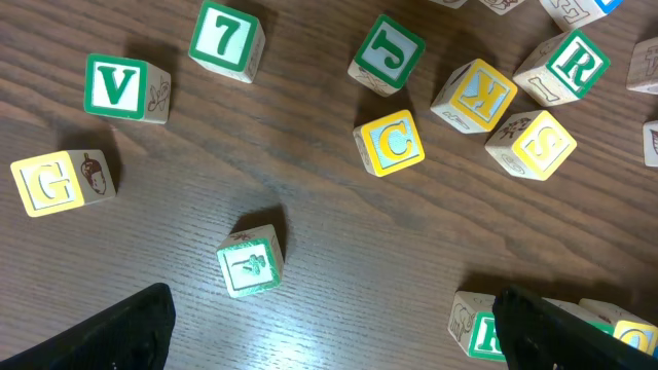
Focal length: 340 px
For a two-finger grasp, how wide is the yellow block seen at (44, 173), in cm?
roughly 3.0 centimeters
